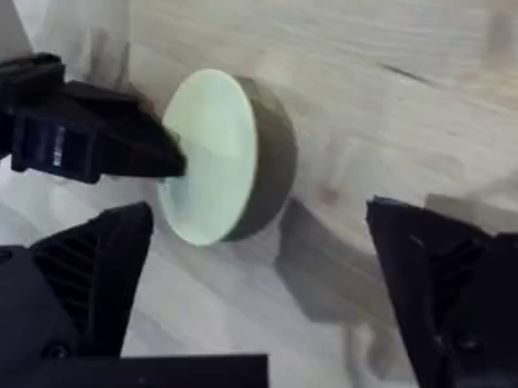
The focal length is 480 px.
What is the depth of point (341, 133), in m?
0.295
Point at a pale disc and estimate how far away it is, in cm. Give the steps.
Location: (211, 121)
Endpoints: (204, 245), (214, 69)
Apparent size = √((214 - 204)² + (245 - 69)²) = 176 px
Actual size ≈ 11.3 cm
Depth = focal length × actual size / apparent size = 480 × 11.3 / 176 = 30.8 cm
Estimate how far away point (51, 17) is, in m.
0.429
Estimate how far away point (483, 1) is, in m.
0.260
